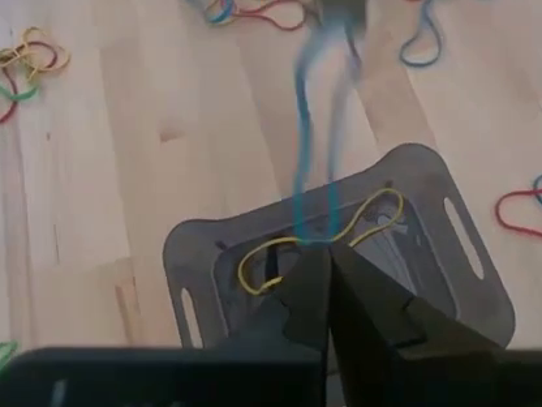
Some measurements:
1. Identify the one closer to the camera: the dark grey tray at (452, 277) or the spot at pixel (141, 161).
the dark grey tray at (452, 277)
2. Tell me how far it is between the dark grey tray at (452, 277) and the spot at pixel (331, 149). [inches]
5.6 inches
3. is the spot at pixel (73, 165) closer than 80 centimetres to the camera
yes
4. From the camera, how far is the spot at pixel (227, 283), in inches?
13.5 inches
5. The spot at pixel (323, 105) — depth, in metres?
0.379 metres
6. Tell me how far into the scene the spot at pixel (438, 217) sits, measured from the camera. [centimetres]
30.3 centimetres
